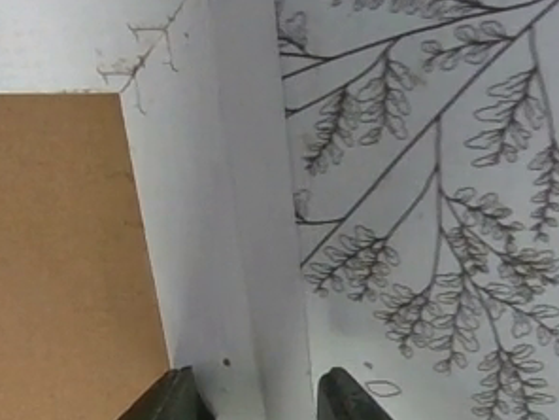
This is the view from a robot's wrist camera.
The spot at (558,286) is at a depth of 14.4 centimetres.
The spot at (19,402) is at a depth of 19.3 centimetres.
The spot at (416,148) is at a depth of 14.2 centimetres.
